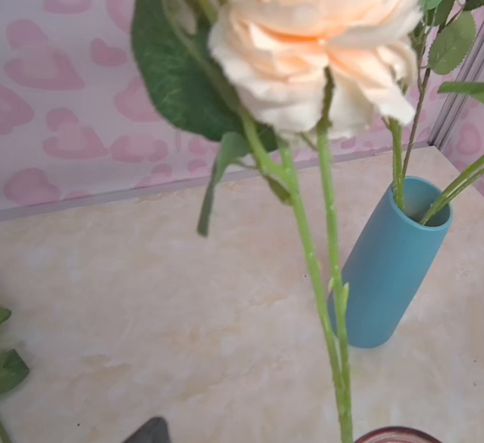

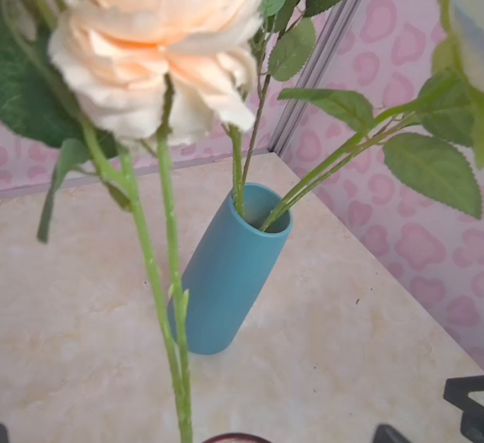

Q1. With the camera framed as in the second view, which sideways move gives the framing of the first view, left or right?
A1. Left.

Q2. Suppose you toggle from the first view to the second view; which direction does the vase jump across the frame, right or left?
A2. Left.

